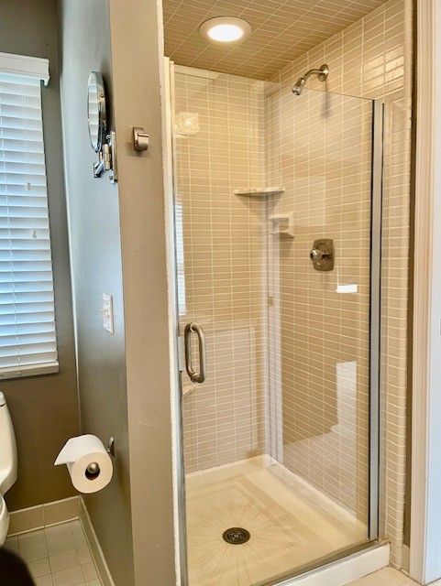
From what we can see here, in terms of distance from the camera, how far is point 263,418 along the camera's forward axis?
238cm

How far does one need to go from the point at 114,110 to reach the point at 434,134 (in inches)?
43.9

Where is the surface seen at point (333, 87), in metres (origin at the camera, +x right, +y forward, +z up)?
(0.52, 1.88, 0.95)

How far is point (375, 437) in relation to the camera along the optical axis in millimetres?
1728

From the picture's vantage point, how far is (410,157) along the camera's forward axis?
1.53 meters

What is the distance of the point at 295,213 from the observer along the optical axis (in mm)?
2168

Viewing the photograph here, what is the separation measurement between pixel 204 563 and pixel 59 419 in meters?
0.94

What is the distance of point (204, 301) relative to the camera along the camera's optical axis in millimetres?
2139

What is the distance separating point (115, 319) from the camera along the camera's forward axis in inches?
48.7

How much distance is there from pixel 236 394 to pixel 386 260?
114 centimetres

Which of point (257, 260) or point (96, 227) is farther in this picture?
point (257, 260)

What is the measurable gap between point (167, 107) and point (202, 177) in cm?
79

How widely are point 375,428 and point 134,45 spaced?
5.42ft

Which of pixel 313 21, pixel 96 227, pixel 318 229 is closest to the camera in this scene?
pixel 96 227

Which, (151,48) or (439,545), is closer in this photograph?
(151,48)

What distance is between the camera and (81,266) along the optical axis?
1737mm

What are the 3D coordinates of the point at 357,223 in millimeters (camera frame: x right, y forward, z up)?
(602, 1799, 305)

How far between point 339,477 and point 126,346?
4.51 ft

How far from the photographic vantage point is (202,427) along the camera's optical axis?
2178 mm

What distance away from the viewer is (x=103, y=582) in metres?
1.61

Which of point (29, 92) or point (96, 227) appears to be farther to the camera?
point (29, 92)

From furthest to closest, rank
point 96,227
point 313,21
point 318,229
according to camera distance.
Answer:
point 318,229
point 313,21
point 96,227

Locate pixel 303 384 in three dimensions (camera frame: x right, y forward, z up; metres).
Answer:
(0.44, 2.18, -0.49)
